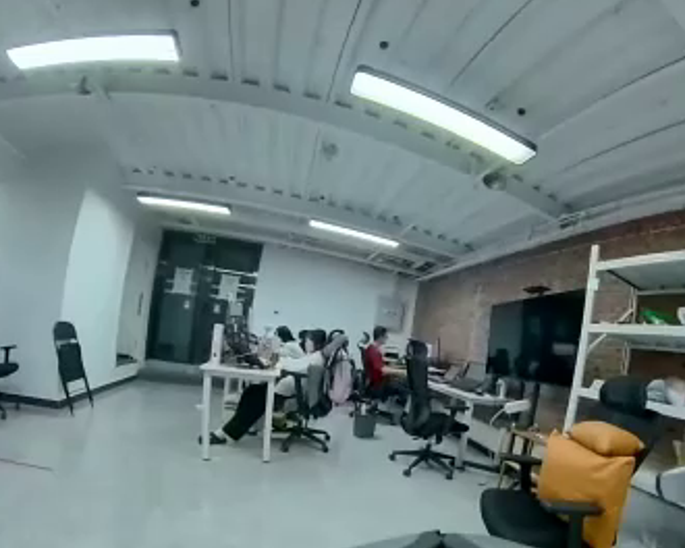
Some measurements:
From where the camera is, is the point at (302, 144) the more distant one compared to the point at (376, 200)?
no
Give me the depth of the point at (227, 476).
about 1.97 meters
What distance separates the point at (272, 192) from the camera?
about 4.39 meters
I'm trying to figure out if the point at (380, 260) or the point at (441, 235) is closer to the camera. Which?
the point at (441, 235)
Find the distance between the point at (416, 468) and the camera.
about 2.38 meters
